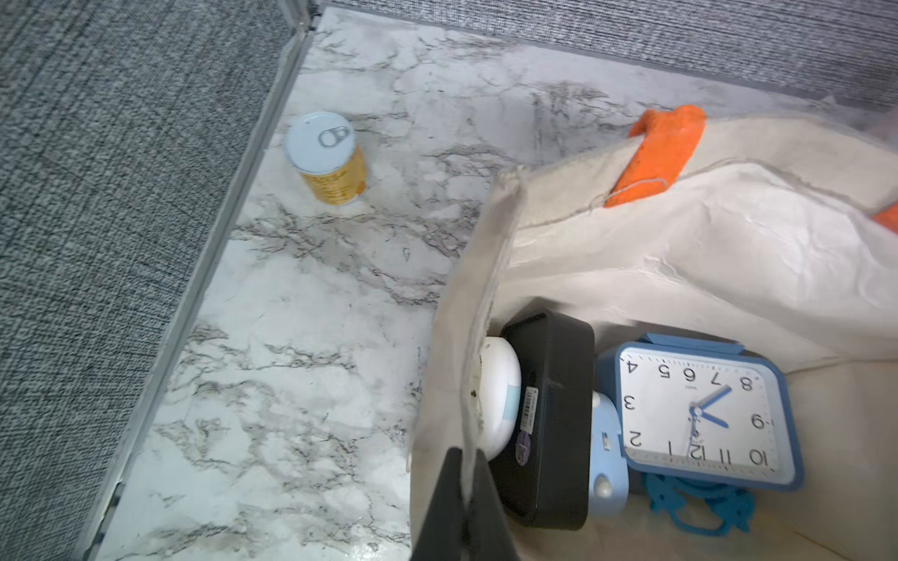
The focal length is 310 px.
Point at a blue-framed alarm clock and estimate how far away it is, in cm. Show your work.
Pixel: (699, 398)
Opposite edges: (612, 400), (793, 421)
Size in pixels = √((793 - 612)² + (421 - 400)²) = 182 px
Actual size ≈ 12.2 cm
Distance = focal length × actual size / size in pixels = 310 × 12.2 / 182 = 20.8 cm
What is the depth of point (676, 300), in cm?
22.1
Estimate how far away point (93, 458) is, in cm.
31.6
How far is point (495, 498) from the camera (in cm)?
7.3
